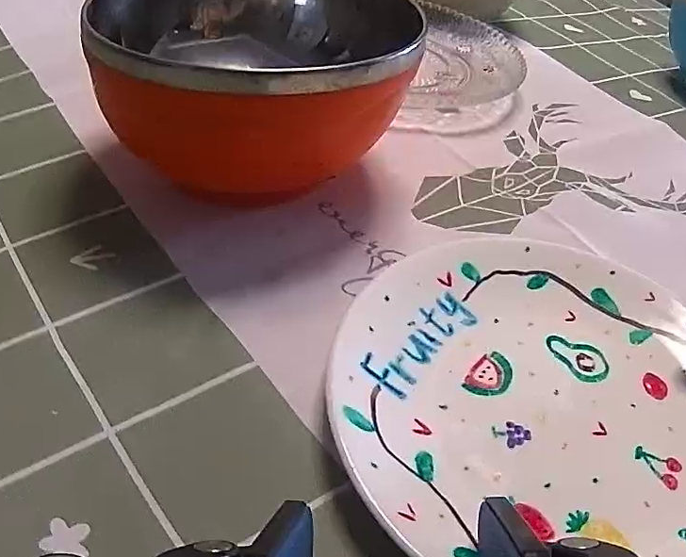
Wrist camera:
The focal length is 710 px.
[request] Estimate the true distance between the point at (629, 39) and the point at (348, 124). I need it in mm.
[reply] 385
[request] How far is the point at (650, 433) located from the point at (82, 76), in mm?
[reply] 312
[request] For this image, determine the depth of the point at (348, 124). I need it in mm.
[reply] 229
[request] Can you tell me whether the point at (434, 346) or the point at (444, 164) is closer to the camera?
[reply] point at (434, 346)
